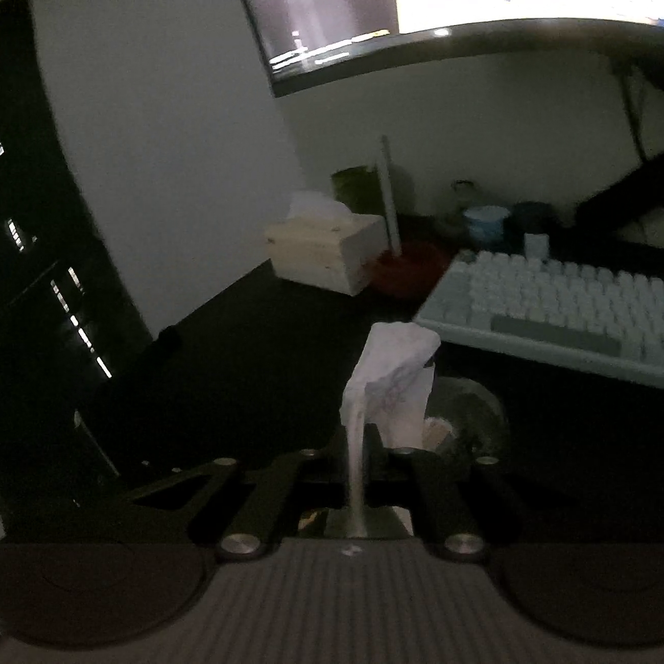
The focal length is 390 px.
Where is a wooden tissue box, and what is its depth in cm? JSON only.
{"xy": [324, 251], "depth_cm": 43.6}
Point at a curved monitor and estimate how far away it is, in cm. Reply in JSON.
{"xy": [457, 30], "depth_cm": 21.4}
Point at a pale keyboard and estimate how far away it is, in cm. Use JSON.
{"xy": [584, 317], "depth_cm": 29.4}
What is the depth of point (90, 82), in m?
0.681
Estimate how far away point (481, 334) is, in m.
0.324
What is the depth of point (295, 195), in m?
0.509
